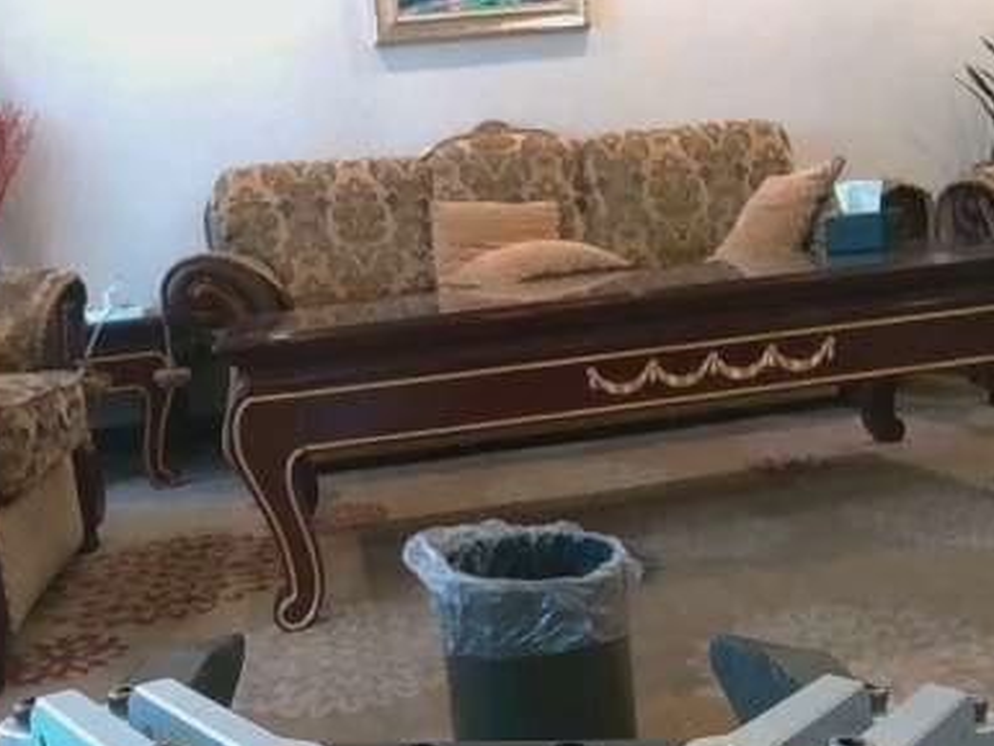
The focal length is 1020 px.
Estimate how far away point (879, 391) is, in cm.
252.5
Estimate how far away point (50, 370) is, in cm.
221.5
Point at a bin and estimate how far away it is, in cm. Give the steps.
Location: (522, 625)
Opposite edges: (440, 631), (628, 631)
Size in pixels = 628 - 440 = 188 px
Real size ≈ 20.5 cm
Depth = focal length × real size / size in pixels = 1020 × 20.5 / 188 = 111.2 cm
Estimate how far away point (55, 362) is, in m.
2.233
